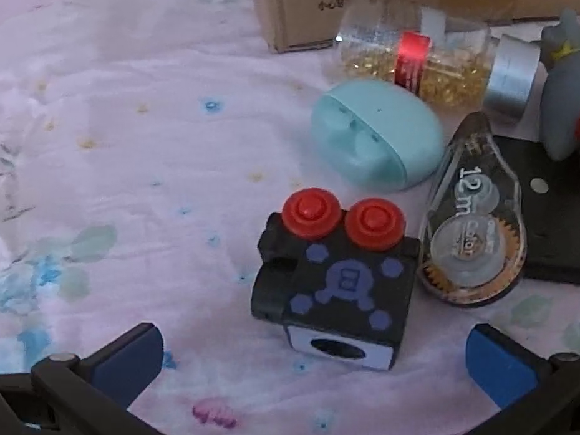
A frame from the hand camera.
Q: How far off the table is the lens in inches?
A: 5.8 in
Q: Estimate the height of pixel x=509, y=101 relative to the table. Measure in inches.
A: 0.9 in
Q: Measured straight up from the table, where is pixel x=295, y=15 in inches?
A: 1.0 in
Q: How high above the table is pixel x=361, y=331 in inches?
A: 1.0 in
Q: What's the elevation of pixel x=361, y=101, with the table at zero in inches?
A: 0.8 in
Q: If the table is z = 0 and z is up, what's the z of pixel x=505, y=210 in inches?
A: 0.7 in
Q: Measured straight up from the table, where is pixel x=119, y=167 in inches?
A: 0.0 in
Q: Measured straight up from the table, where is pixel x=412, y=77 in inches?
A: 0.9 in
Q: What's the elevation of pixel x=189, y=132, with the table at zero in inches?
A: 0.0 in
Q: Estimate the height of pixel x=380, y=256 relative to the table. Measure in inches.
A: 1.0 in
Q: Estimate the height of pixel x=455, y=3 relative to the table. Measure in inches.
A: 0.8 in
